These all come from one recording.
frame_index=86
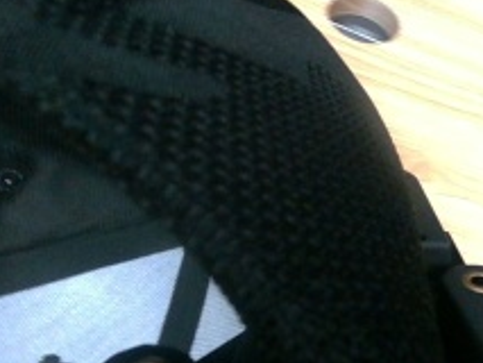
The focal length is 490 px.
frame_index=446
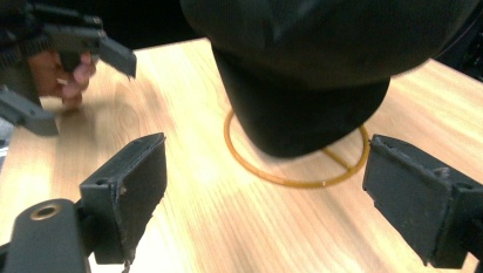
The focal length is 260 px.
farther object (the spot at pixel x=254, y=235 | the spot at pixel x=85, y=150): the spot at pixel x=85, y=150
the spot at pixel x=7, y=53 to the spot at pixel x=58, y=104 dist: 13 centimetres
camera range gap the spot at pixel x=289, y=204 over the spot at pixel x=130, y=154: 14 centimetres
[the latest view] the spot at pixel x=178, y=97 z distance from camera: 34 centimetres
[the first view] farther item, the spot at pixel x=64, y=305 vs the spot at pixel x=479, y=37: the spot at pixel x=479, y=37
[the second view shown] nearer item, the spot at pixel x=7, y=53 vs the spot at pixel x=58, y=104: the spot at pixel x=7, y=53
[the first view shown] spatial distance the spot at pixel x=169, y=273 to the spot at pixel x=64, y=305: 4 centimetres
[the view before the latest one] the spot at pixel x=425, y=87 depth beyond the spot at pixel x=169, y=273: 7 centimetres
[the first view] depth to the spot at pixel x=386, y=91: 28 centimetres
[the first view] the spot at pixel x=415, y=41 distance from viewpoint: 31 centimetres
